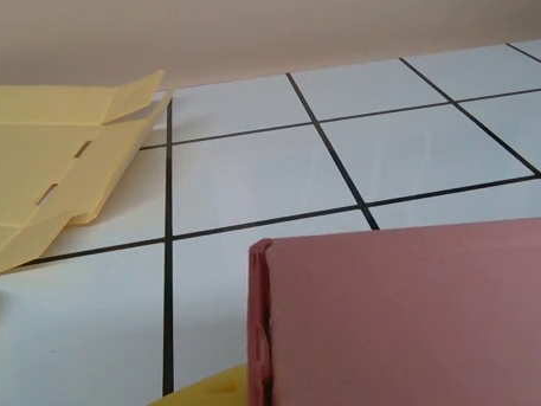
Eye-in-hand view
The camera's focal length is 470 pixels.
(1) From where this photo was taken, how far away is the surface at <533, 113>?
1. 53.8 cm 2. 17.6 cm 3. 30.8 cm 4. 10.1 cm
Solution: 3
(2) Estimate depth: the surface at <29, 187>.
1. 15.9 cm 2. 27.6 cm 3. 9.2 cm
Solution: 2
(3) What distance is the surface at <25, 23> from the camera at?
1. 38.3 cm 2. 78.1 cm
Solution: 1
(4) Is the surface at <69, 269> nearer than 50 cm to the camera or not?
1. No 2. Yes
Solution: 2
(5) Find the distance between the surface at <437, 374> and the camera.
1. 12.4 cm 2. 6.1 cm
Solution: 2
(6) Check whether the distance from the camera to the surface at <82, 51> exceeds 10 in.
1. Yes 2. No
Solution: 1
